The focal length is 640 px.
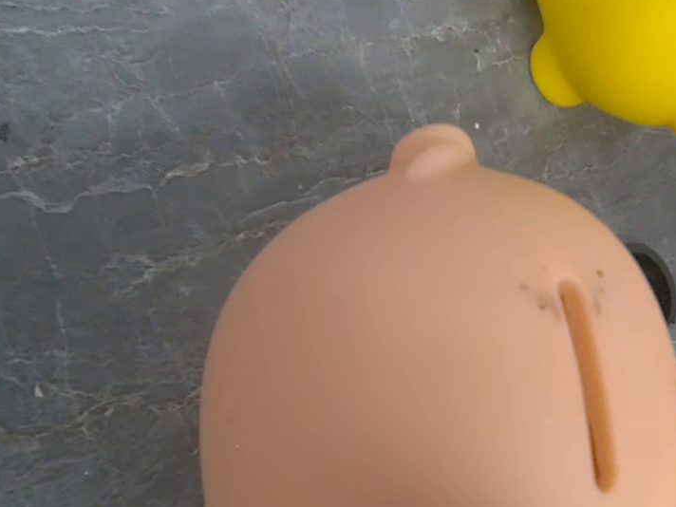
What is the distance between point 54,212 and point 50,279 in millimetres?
16

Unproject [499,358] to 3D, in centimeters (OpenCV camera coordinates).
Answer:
(2.6, 1.5, 9.6)

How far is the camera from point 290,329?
10.9cm

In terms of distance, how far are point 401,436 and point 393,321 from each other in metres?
0.017

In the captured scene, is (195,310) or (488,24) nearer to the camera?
(195,310)

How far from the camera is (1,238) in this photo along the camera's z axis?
172 millimetres

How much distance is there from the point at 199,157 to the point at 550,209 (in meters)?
0.111

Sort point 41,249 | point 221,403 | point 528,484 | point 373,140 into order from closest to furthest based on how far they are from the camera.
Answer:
point 528,484
point 221,403
point 41,249
point 373,140

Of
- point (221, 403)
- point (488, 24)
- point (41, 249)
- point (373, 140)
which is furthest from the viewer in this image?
point (488, 24)

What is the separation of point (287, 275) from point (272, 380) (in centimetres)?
1.8

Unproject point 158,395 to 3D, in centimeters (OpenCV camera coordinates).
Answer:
(-4.5, 3.5, 17.5)

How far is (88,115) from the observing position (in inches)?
7.27

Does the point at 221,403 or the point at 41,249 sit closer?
the point at 221,403

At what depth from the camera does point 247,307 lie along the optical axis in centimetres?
11.9

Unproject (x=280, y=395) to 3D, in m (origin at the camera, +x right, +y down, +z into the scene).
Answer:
(-0.008, 0.022, 0.106)

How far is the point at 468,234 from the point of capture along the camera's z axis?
0.107 meters

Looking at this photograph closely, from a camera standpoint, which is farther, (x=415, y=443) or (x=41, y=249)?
(x=41, y=249)

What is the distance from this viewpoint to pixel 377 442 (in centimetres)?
9.6

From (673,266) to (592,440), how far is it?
17.5cm

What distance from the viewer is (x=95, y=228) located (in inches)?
7.06

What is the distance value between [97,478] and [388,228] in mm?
104

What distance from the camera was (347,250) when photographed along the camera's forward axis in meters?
0.111

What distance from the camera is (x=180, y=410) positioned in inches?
6.94
